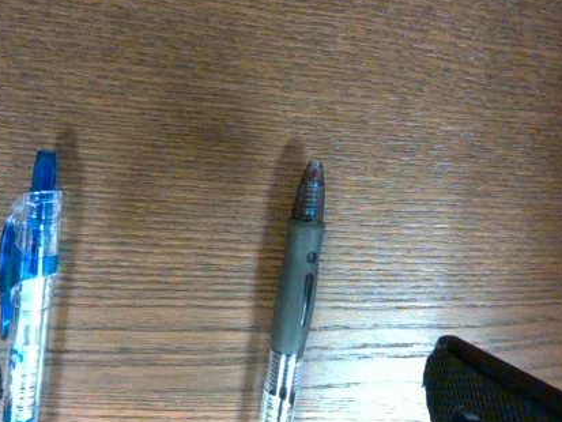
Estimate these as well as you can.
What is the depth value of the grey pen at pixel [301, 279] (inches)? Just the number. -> 5.0
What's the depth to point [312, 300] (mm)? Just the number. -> 131
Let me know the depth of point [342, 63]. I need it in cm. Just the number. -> 13.0
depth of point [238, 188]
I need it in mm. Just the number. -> 130
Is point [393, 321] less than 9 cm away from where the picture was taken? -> No
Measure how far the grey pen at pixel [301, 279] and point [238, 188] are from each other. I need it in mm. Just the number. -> 32
